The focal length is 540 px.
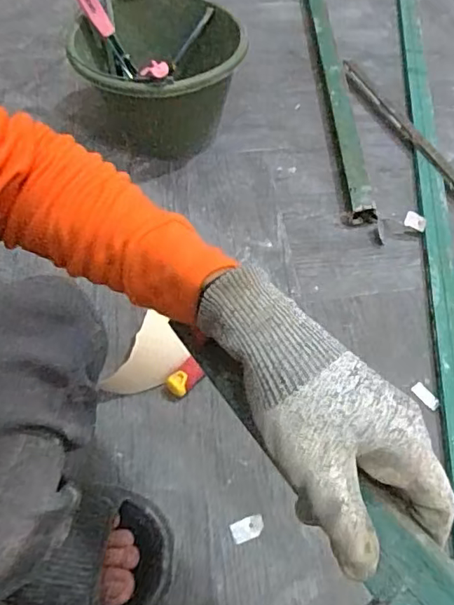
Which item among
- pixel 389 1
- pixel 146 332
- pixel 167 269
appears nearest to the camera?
pixel 167 269

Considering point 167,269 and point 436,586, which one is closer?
point 436,586

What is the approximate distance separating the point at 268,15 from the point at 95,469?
96.9cm

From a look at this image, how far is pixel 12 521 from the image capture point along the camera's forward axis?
0.170 metres

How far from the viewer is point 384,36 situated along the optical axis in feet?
3.502

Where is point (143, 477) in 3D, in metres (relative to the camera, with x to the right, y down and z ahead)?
(-0.087, 0.187, 0.605)

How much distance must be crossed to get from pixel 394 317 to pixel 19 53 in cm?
87.4

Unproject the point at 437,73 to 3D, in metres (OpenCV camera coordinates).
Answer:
(0.409, -0.446, 0.984)

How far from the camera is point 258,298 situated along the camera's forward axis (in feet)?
0.991

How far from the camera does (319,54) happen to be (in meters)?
1.002

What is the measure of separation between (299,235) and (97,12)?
0.431 m

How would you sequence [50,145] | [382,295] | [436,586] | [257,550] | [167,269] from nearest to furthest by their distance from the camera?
[436,586] → [167,269] → [50,145] → [257,550] → [382,295]

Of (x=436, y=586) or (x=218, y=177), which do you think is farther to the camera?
(x=218, y=177)

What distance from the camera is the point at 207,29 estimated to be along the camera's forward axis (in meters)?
0.852

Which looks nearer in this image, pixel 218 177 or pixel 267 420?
pixel 267 420

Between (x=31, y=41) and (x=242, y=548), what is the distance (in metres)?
0.991

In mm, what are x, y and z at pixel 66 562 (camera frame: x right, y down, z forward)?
(-139, 228, 506)

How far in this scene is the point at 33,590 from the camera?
19.86 inches

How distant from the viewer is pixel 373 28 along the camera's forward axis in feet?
3.571

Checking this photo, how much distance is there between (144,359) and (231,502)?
18.9 cm

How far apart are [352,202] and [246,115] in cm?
29.2

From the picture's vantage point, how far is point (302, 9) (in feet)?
3.635

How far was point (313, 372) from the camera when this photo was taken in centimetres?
27.9
